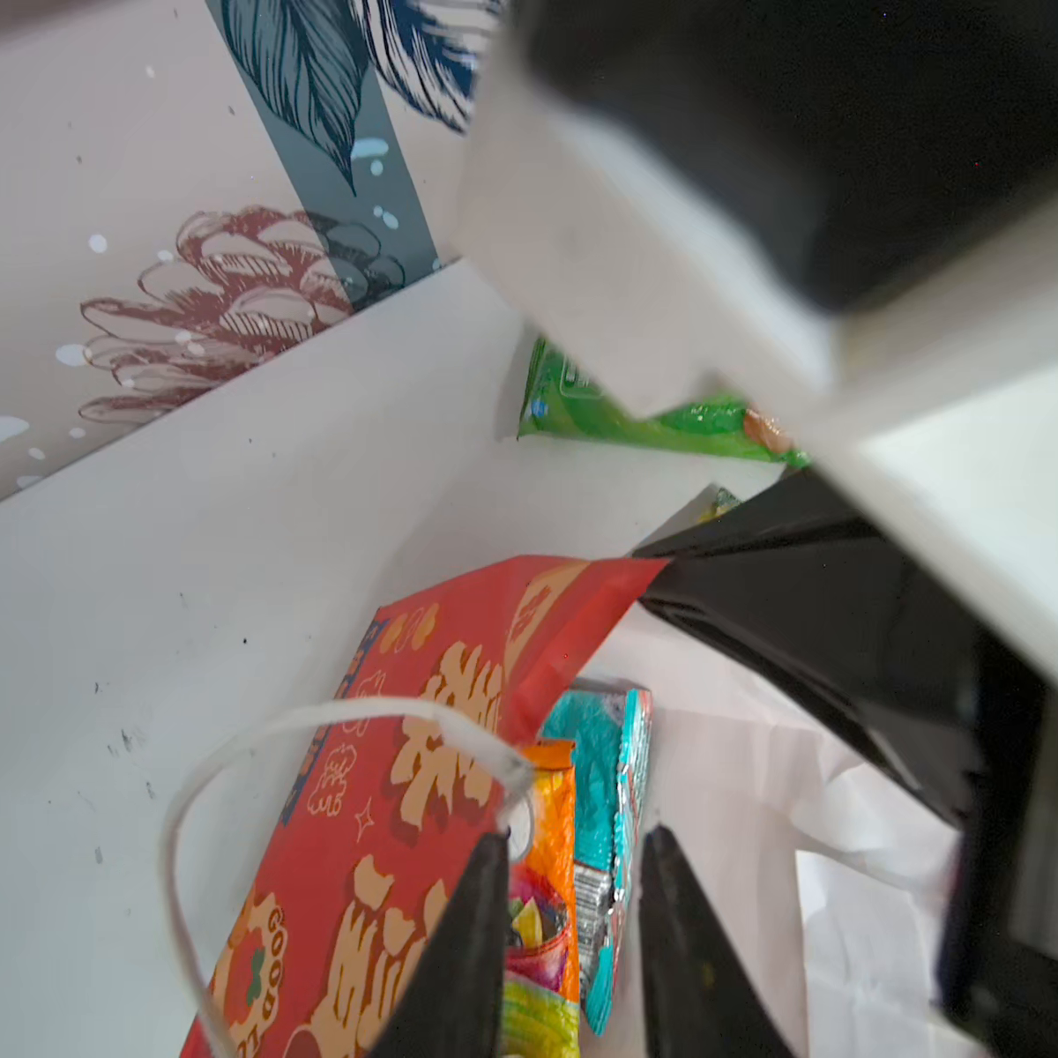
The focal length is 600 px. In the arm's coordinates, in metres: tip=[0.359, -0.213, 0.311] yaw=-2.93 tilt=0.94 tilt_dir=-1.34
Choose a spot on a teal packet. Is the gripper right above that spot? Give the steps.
Teal packet: at (614, 821)
Where the gripper would land: (576, 851)
Offset right in the image: about 0.018 m
Offset up in the image: about 0.012 m
Image right, in the arm's axes = (cos(yaw), sin(yaw)) = (cos(-2.93), sin(-2.93)) = (-0.978, -0.210)
Image up, in the arm's axes = (-sin(yaw), cos(yaw)) = (0.210, -0.978)
Move = offset right * image right + offset up * image up = 0.018 * (-0.978, -0.210) + 0.012 * (0.210, -0.978) = (-0.015, -0.016) m
Goal = tip + move = (0.359, -0.213) + (-0.015, -0.016) = (0.344, -0.229) m
Distance to move = sqrt((-0.015)^2 + (-0.016)^2) = 0.022 m
Lined up (within 0.02 m)? 0.022 >= 0.02, so no
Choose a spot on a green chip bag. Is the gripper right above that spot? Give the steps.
Green chip bag: at (567, 409)
Where the gripper would land: (576, 851)
Offset right in the image: about -0.003 m
Offset up in the image: about 0.265 m
Image right, in the arm's axes = (cos(yaw), sin(yaw)) = (cos(-2.93), sin(-2.93)) = (-0.978, -0.210)
Image up, in the arm's axes = (-sin(yaw), cos(yaw)) = (0.210, -0.978)
Move = offset right * image right + offset up * image up = -0.003 * (-0.978, -0.210) + 0.265 * (0.210, -0.978) = (0.059, -0.259) m
Goal = tip + move = (0.359, -0.213) + (0.059, -0.259) = (0.418, -0.472) m
Distance to move = sqrt(0.059^2 + (-0.259)^2) = 0.266 m
Lined up (within 0.02 m)? 0.266 >= 0.02, so no
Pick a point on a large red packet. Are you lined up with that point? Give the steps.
Large red packet: at (331, 994)
Where the gripper would land: (576, 851)
Offset right in the image: about -0.082 m
Offset up in the image: about -0.039 m
Image right, in the arm's axes = (cos(yaw), sin(yaw)) = (cos(-2.93), sin(-2.93)) = (-0.978, -0.210)
Image up, in the arm's axes = (-sin(yaw), cos(yaw)) = (0.210, -0.978)
Move = offset right * image right + offset up * image up = -0.082 * (-0.978, -0.210) + (-0.039) * (0.210, -0.978) = (0.072, 0.055) m
Goal = tip + move = (0.359, -0.213) + (0.072, 0.055) = (0.431, -0.158) m
Distance to move = sqrt(0.072^2 + 0.055^2) = 0.091 m
Lined up (within 0.02 m)? 0.091 >= 0.02, so no
